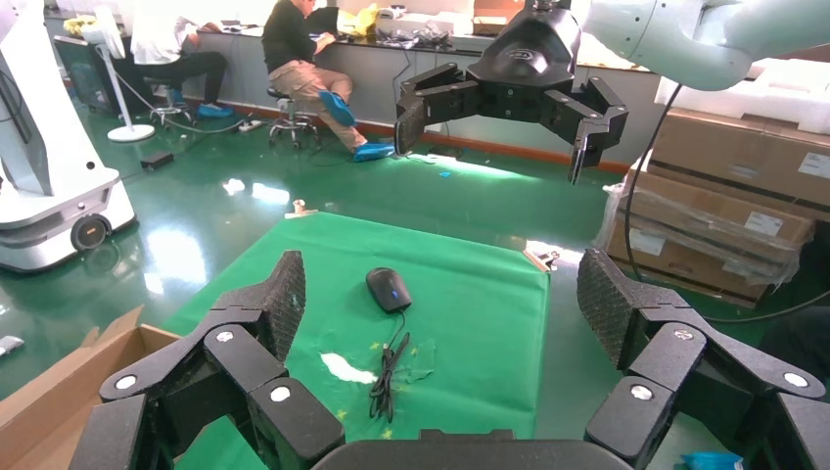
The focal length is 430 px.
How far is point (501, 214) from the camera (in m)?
2.240
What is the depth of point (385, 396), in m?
0.573
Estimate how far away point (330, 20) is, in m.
2.621
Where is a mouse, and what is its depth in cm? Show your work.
Position in the image: (390, 290)
Opposite edges: (373, 297), (403, 282)
Apparent size = sqrt((403 - 373)^2 + (297 - 282)^2) = 34 px
Physical size: about 5.8 cm
Distance from the camera = focal length * physical size / apparent size = 430 * 5.8 / 34 = 73.4 cm
